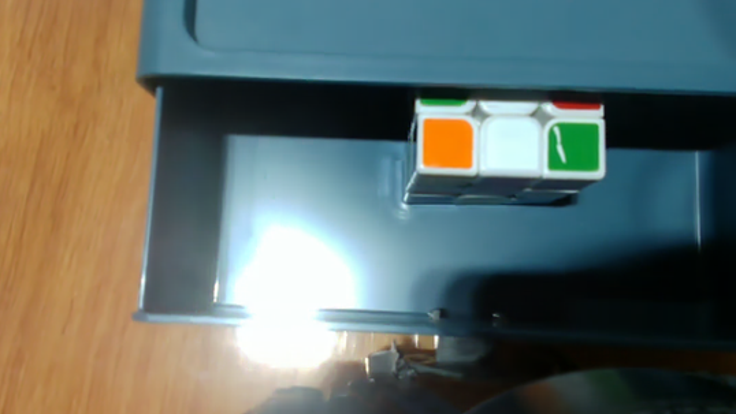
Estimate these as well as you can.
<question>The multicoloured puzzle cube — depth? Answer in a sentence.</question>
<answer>The z-distance from the camera to the multicoloured puzzle cube is 19.0cm.</answer>
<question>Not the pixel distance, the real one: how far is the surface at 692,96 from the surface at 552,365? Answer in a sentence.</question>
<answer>The estimated distance from the surface at 552,365 to the surface at 692,96 is 10.3cm.</answer>
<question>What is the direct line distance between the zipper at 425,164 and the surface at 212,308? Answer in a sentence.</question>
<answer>This photo doesn't show any zipper.</answer>
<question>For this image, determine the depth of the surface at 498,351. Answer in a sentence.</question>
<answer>From the lens, the surface at 498,351 is about 22.4cm away.</answer>
